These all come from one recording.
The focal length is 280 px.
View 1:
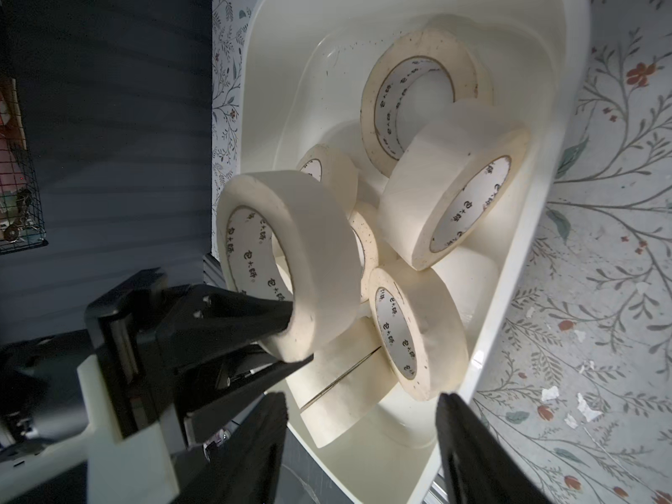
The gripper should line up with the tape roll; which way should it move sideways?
Right.
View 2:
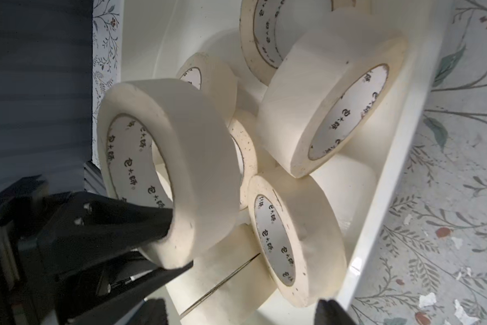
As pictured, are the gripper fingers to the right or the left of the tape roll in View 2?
Left.
